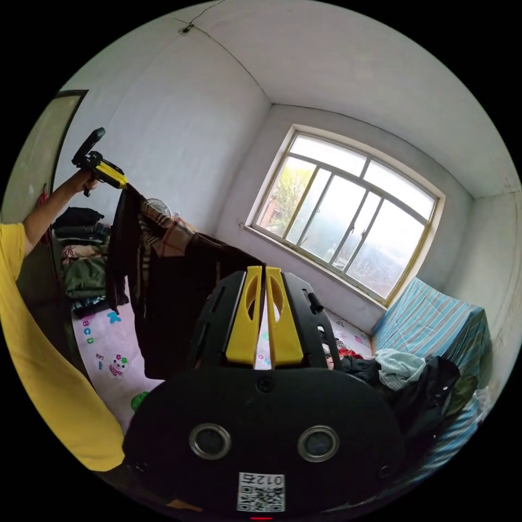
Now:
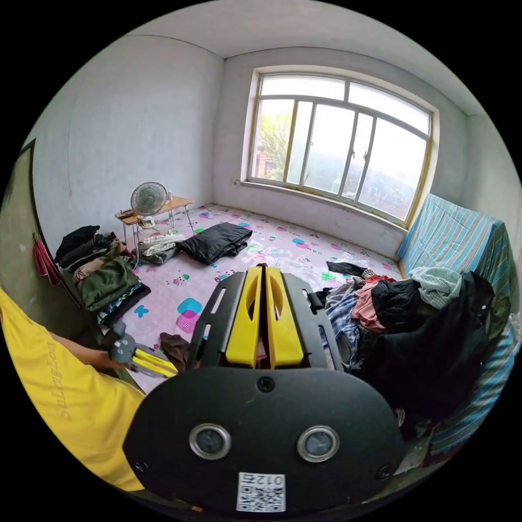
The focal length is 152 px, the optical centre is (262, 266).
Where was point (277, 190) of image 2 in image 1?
[275, 244]
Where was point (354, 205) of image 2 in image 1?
[341, 277]
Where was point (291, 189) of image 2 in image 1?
[287, 247]
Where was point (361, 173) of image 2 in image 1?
[356, 248]
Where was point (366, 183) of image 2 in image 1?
[358, 257]
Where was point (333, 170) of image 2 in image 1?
[330, 240]
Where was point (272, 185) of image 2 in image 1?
[271, 238]
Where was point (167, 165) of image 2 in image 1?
[185, 184]
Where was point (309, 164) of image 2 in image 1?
[311, 228]
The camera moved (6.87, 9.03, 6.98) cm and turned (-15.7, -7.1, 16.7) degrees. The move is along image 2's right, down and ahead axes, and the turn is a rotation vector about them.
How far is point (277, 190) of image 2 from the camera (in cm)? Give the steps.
Match in image 1: (275, 244)
Lens distortion: too large to triangulate
Estimated depth ≈ 235.4 cm
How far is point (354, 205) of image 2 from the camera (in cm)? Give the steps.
Match in image 1: (341, 277)
Lens distortion: too large to triangulate
Estimated depth ≈ 211.9 cm
